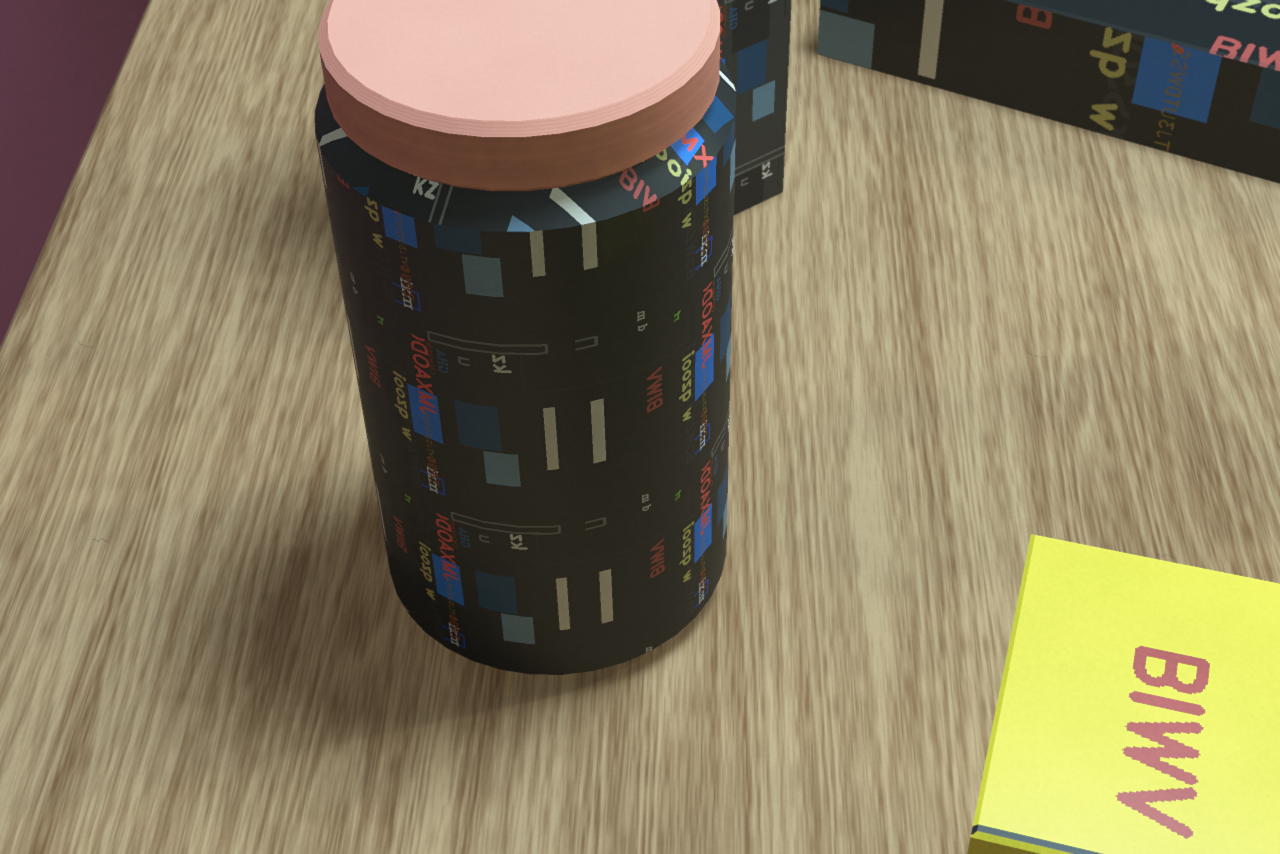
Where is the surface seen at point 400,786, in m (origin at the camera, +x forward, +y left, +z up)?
(0.400, 0.052, -0.078)

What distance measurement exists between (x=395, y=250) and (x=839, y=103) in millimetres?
278

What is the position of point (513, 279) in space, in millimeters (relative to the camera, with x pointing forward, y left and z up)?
(334, 23, 27)

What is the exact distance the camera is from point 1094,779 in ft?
0.920

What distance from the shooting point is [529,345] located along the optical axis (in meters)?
0.345

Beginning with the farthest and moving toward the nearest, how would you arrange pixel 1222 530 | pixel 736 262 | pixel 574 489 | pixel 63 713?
pixel 736 262, pixel 1222 530, pixel 63 713, pixel 574 489

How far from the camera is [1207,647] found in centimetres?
29.8

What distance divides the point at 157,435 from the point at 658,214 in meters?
0.200

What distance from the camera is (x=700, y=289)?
14.09 inches

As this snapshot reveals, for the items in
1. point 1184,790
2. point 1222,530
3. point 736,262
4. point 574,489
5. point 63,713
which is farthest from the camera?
point 736,262

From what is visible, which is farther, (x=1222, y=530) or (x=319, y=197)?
(x=319, y=197)

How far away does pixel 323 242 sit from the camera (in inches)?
21.17

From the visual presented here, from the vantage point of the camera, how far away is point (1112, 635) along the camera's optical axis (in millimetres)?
301

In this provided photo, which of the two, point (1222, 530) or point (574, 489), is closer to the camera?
point (574, 489)

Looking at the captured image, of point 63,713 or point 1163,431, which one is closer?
point 63,713

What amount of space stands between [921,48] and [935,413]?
154 mm

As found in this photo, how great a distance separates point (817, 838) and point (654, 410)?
0.325 ft

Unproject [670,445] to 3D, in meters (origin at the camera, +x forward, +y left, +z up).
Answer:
(0.378, -0.006, -0.004)

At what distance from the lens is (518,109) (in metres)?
0.318

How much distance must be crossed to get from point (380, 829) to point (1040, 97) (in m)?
0.316

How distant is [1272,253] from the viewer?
52.6 cm

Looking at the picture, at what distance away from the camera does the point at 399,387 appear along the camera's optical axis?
14.41 inches

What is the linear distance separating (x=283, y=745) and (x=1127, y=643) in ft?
0.643
